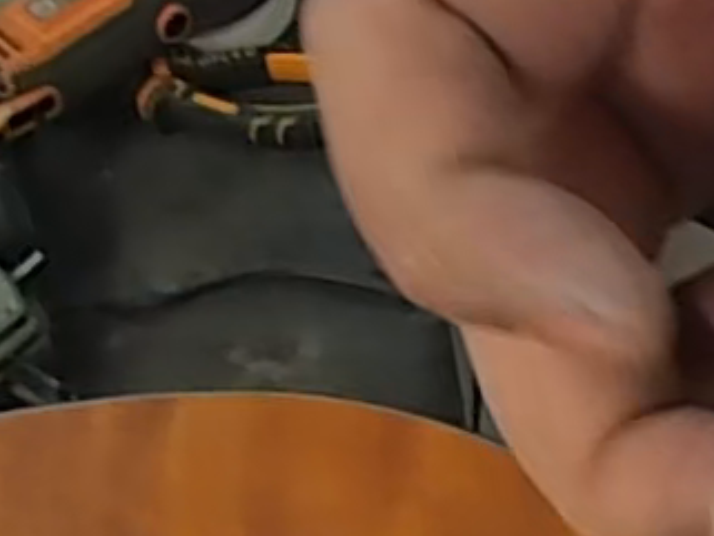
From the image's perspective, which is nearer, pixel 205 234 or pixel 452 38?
pixel 452 38

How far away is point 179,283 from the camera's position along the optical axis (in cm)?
59.6

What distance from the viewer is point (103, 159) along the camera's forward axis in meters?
0.648

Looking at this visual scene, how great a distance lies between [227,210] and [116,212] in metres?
0.051

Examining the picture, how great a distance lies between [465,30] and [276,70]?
21.11 inches

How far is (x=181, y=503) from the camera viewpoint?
392 millimetres

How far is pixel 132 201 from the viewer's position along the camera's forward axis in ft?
2.058

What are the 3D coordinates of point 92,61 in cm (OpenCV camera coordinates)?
(-11.5, -9.0, 61.8)

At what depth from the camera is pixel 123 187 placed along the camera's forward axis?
63.3 cm

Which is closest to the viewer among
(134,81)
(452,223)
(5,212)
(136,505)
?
(452,223)

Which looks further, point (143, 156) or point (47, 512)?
point (143, 156)

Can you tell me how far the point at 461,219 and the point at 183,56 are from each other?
542mm

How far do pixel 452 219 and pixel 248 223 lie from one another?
48.8 centimetres

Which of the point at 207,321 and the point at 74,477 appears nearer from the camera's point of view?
the point at 74,477

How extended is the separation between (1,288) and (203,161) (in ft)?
0.412

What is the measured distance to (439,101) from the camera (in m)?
0.124

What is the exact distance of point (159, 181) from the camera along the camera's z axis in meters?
0.636

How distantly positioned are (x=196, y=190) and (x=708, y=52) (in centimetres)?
49.9

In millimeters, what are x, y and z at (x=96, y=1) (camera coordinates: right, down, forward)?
(-111, -114, 611)

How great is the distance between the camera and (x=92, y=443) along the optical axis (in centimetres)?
40.9

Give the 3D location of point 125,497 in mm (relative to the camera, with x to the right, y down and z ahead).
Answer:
(-65, 64, 396)

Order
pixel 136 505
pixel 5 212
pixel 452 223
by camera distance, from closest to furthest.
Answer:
pixel 452 223
pixel 136 505
pixel 5 212

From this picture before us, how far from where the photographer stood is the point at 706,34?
0.139 meters
